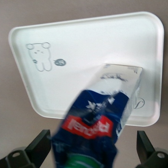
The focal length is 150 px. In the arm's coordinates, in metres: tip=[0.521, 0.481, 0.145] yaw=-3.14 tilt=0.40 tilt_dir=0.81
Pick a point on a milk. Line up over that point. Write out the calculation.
Milk: pixel (100, 114)
Where the gripper would land: (119, 83)
Offset right in the picture ≈ 0.010 m (measured in the arm's xy plane; from this camera angle, the point appears left of the landing spot)
Offset up in the picture ≈ 0.036 m (measured in the arm's xy plane; from this camera angle, the point appears below the landing spot)
Picture right, in the arm's axes = (cos(yaw), sin(yaw)) = (cos(-3.14), sin(-3.14)) = (-1.000, -0.002)
Picture up, in the arm's axes = (-sin(yaw), cos(yaw)) = (0.002, -1.000)
Move = offset right × picture right + offset up × picture up = 0.010 × (-1.000, -0.002) + 0.036 × (0.002, -1.000) = (-0.010, -0.036) m
Goal = tip + move = (0.521, 0.481) + (-0.010, -0.036) = (0.511, 0.445) m
Length of the move = √((-0.010)² + (-0.036)²) = 0.037 m
Lined up to begin with (within 0.02 m)? 0.037 ≥ 0.02, so no
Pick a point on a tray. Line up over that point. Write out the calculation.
Tray: pixel (96, 46)
Where the gripper would land: (119, 83)
Offset right in the picture ≈ -0.045 m
Offset up in the picture ≈ 0.071 m
Picture right, in the arm's axes = (cos(yaw), sin(yaw)) = (cos(-3.14), sin(-3.14)) = (-1.000, -0.002)
Picture up, in the arm's axes = (-sin(yaw), cos(yaw)) = (0.002, -1.000)
Move = offset right × picture right + offset up × picture up = -0.045 × (-1.000, -0.002) + 0.071 × (0.002, -1.000) = (0.045, -0.071) m
Goal = tip + move = (0.521, 0.481) + (0.045, -0.071) = (0.566, 0.410) m
Length of the move = √(0.045² + (-0.071)²) = 0.084 m
Lined up to begin with (within 0.02 m)? 0.084 ≥ 0.02, so no
